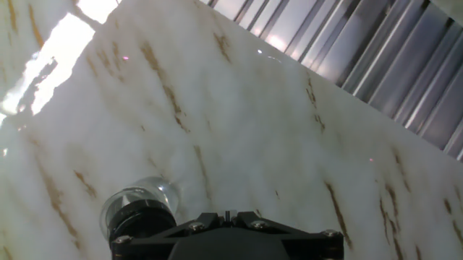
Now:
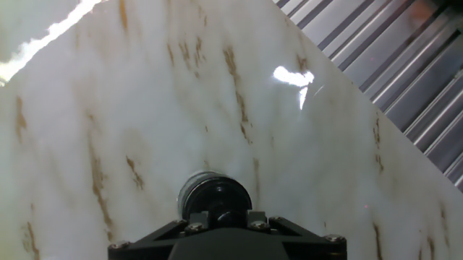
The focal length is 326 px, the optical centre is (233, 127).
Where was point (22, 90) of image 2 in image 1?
out of view
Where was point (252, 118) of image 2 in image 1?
[184, 107]
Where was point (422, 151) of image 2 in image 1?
[364, 100]
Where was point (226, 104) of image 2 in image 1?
[156, 100]
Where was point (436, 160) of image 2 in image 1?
[380, 106]
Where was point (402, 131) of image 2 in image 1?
[339, 84]
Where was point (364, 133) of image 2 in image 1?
[299, 96]
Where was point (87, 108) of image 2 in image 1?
[29, 134]
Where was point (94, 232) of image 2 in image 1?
[62, 244]
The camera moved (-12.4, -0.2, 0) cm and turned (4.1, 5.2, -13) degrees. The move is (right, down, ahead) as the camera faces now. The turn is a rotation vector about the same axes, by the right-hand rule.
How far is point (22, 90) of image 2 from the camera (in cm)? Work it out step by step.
Match in image 1: out of view, so can't triangulate
Estimated depth: about 39.7 cm
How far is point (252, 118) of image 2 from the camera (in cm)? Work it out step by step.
Match in image 1: (184, 107)
Lens distortion: small
Without the rotation = (184, 107) rotated by (-4.1, -5.2, 13) degrees = (157, 116)
Disparity in x = 157 - 252 = -95 px
Pixels from centre = 157 - 233 = -76 px
Depth = (focal length * move right - pixels from centre * move ahead) / disparity = (326 * (-12.4) - (-76) * 0) / (-95) = (-4042.4 - 0) / (-95) = -4042.4 / (-95) = 42.6 cm
